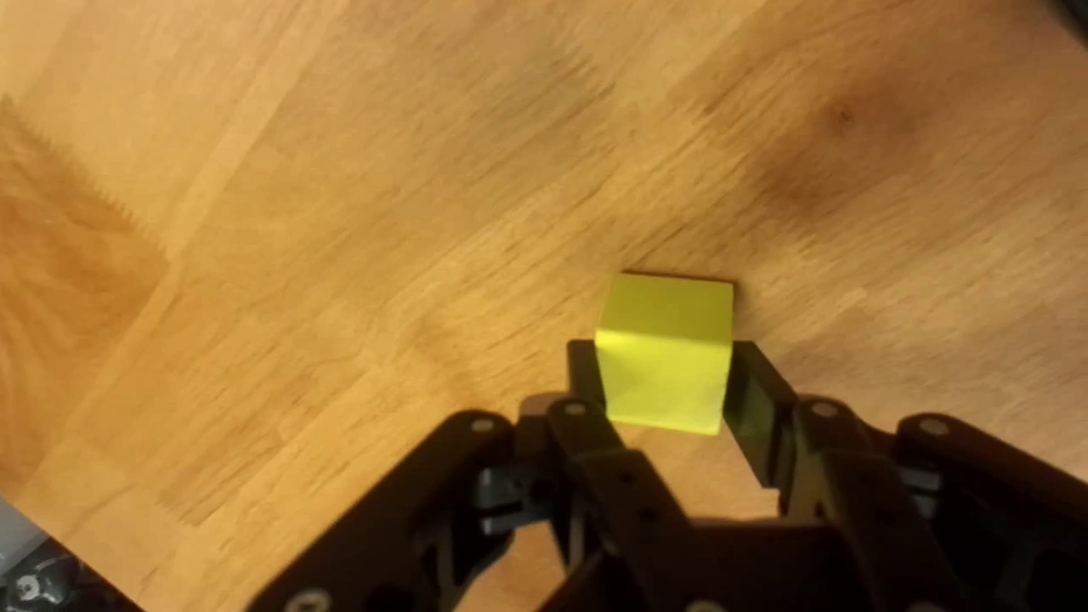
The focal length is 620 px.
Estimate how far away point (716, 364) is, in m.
0.158
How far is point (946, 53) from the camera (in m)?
0.142
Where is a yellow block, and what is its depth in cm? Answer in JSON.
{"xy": [663, 341], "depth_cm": 15.8}
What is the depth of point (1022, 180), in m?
0.149
